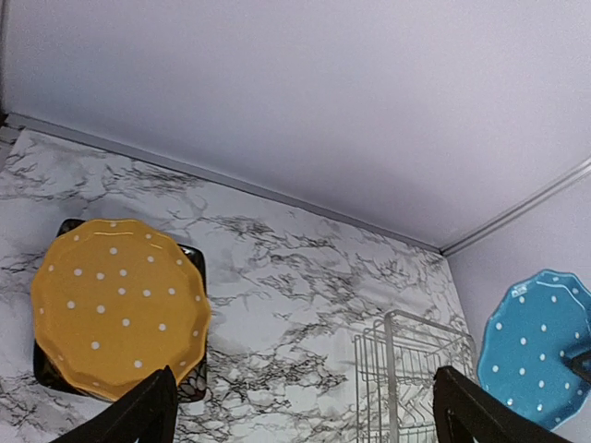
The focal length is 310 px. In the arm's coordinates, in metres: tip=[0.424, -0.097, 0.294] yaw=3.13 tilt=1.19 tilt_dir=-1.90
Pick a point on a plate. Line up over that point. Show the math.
Plate: pixel (122, 311)
Going straight down, the gripper lands at: (146, 406)
Gap right in the picture ≈ -0.049 m
Gap up in the picture ≈ 0.089 m
Picture right, in the arm's axes = (cos(yaw), sin(yaw)) = (cos(3.13), sin(3.13)) = (-1.000, 0.012)
Picture up, in the arm's axes = (-sin(yaw), cos(yaw)) = (-0.012, -1.000)
Move = gap right × picture right + gap up × picture up = -0.049 × (-1.000, 0.012) + 0.089 × (-0.012, -1.000) = (0.048, -0.090) m
Goal = tip + move = (0.424, -0.097) + (0.048, -0.090) = (0.472, -0.187) m
Length of the move = √(0.048² + (-0.090)²) = 0.102 m
Lined up already (within 0.02 m)? 0.102 ≥ 0.02, so no
